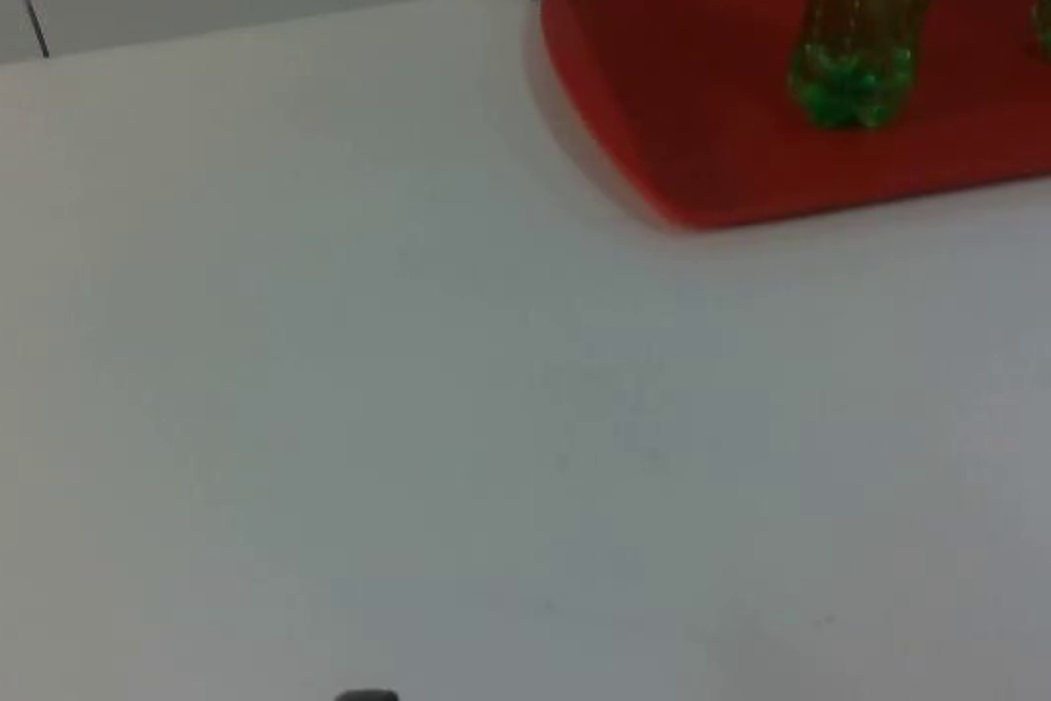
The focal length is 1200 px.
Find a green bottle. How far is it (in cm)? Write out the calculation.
Pixel: (852, 63)
Edges: (804, 23), (916, 46)
Span in pixels = √((916 − 804)² + (46 − 23)²) = 114 px
True span ≈ 5.6 cm
Depth = focal length × true span ÷ span in pixels = 1200 × 5.6 ÷ 114 = 58.9 cm
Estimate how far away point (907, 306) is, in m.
0.564
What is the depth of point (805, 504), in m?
0.493
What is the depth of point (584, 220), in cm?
61.3
